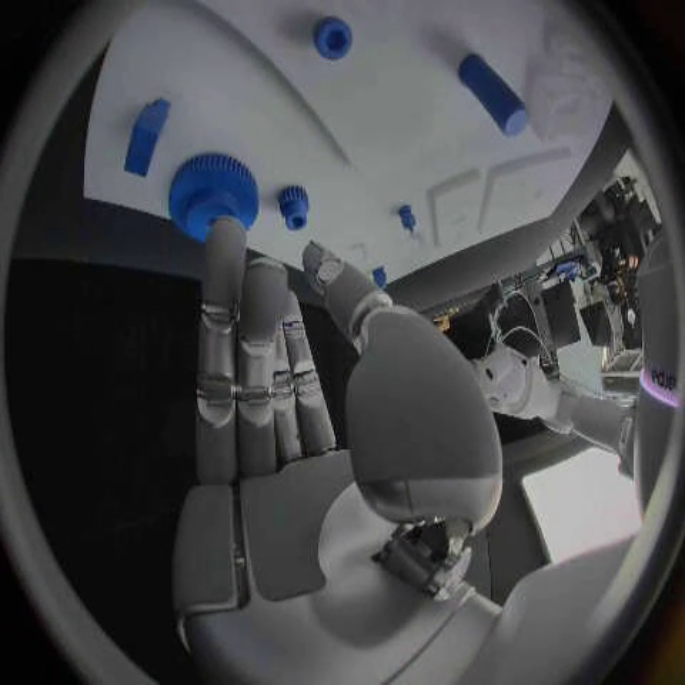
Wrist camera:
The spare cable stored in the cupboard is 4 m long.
Question: Who's farther from the camera here, point (314, 237) or point (366, 161)?
Answer: point (314, 237)

Question: Okay, point (397, 243) versus point (438, 267): which one's closer to the camera?
Answer: point (397, 243)

Question: please estimate depth for the blue gear near (214, 193)
Answer in mm. Leave out the unit.
Answer: 87

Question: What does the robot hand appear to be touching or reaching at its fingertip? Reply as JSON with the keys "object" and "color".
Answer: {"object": "large gear", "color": "blue"}

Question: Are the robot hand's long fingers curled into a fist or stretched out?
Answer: The long fingers are stretched out.

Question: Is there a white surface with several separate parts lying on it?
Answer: Yes, there is.

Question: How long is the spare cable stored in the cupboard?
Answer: The spare cable is 4 m long.

